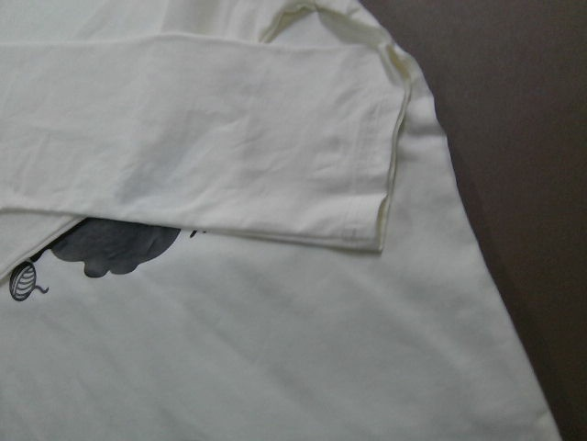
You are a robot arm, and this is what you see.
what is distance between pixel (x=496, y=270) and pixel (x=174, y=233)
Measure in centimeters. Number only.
19.4
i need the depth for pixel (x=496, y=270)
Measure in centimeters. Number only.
21.1
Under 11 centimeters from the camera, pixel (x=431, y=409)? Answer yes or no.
no
